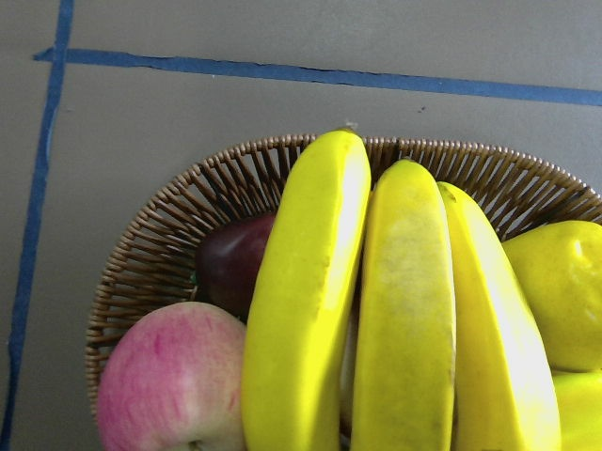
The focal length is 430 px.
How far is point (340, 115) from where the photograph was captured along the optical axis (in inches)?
11.22

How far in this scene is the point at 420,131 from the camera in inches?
11.19

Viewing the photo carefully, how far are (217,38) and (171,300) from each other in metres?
0.17

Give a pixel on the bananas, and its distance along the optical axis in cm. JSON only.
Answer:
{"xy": [405, 309], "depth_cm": 17.3}

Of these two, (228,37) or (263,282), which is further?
(228,37)

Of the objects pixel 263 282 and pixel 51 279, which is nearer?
pixel 263 282

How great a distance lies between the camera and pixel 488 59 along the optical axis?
0.945 ft

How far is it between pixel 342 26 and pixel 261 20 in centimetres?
5.4

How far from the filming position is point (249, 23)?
0.952 feet

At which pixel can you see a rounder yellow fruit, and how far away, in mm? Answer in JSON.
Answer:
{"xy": [555, 290], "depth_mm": 201}

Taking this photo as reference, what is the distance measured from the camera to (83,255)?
0.28 metres

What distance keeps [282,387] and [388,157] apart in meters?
0.14

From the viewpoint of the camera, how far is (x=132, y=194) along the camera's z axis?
11.07 inches

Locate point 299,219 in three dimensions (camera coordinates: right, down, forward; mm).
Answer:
(-1, -2, 182)

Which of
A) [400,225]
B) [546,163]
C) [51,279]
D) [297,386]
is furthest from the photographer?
[51,279]

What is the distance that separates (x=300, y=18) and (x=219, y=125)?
90mm

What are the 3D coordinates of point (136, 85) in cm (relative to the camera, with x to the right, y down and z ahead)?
(-10.9, -9.2, 28.7)

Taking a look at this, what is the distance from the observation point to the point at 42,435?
0.27m

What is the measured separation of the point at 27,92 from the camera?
11.29 inches
